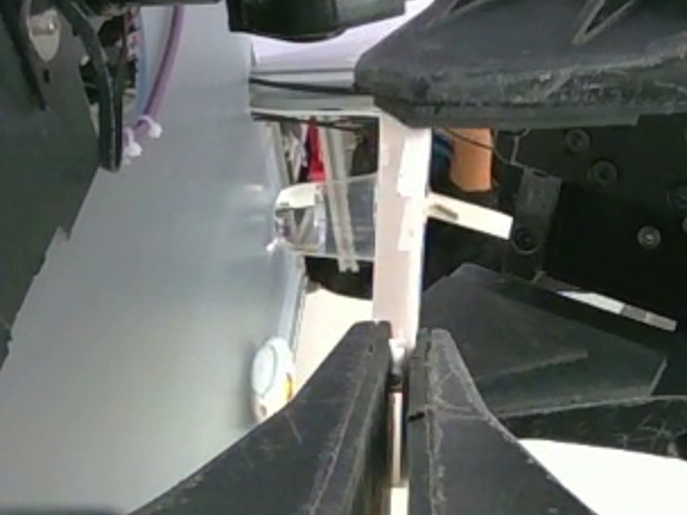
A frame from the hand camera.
From the camera's viewpoint, is pixel (288,14) closer in than pixel (661,195)? Answer yes or no. no
Tell me: pixel (536,425) or pixel (159,127), which is nearer the camera? pixel (536,425)
In terms of depth, which comes first from the camera: pixel (222,486) or pixel (511,326)? pixel (222,486)
Work out how far pixel (575,181) is from the camera's viewpoint. Give it in cm. Round it. Say it as you would aloud. twenty-one centimetres
